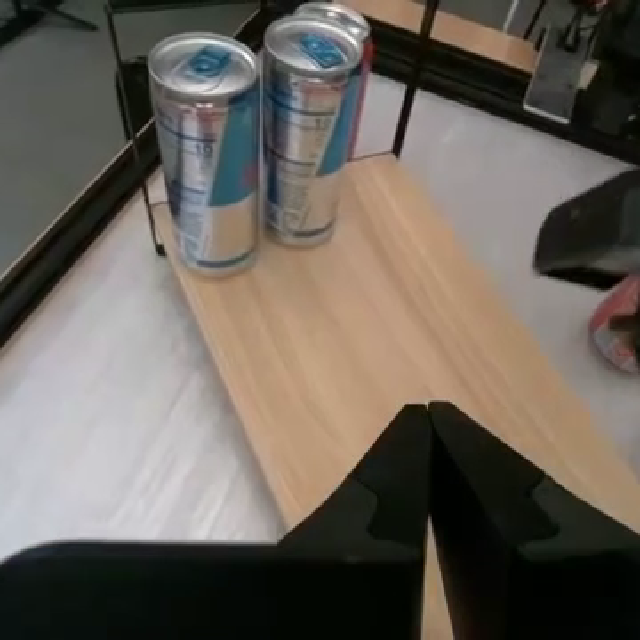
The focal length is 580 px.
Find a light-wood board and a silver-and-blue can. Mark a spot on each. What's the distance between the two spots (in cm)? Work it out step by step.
Light-wood board: pixel (365, 326), depth ≈ 37.1 cm
Silver-and-blue can: pixel (203, 64), depth ≈ 27.4 cm
Gap in the image plane ≈ 14.7 cm
Depth gap = 37.1 − 27.4 = 9.7 cm
Total distance = √(gap in the image plane² + depth gap²) = √(14.7² + 9.7²) = 17.6 cm
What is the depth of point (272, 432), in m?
0.320
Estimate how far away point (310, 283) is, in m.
0.382
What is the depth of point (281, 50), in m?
0.294
